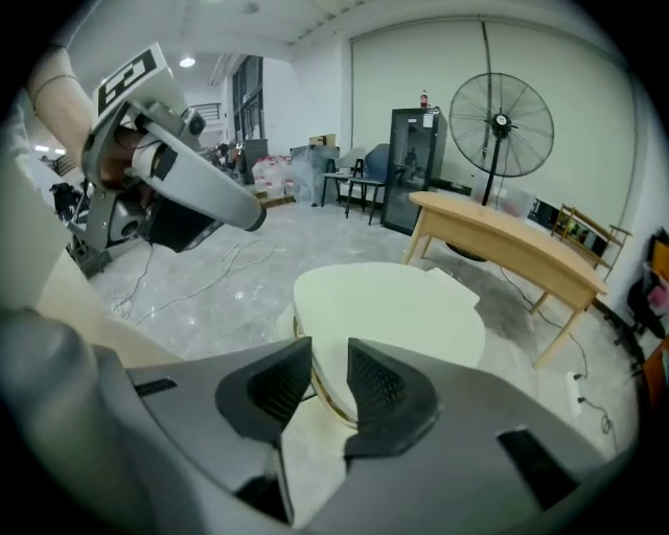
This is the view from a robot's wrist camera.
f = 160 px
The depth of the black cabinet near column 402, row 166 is 1.13 m.
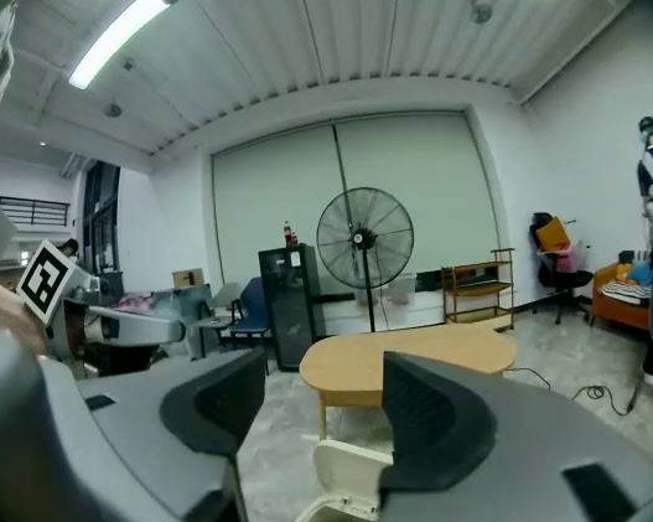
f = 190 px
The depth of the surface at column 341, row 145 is 2.03 m.
